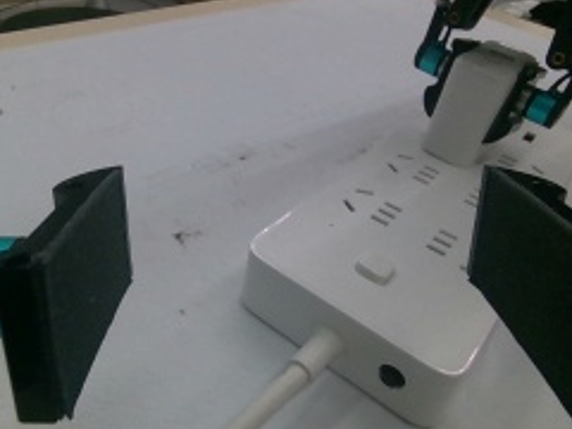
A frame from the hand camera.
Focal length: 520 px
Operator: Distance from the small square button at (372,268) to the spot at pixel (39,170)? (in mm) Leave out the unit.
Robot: 178
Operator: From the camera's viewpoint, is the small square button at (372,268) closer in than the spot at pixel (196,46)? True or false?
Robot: true
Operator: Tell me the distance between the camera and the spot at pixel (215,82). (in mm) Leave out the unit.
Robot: 368
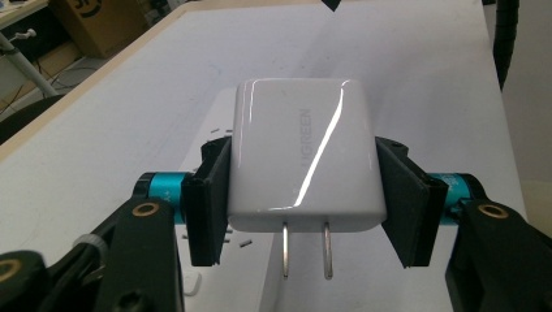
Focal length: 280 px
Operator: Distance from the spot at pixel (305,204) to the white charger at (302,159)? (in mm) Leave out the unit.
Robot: 13
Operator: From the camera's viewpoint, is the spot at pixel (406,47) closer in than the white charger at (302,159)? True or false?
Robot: false
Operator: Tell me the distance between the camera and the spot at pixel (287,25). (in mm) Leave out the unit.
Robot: 430
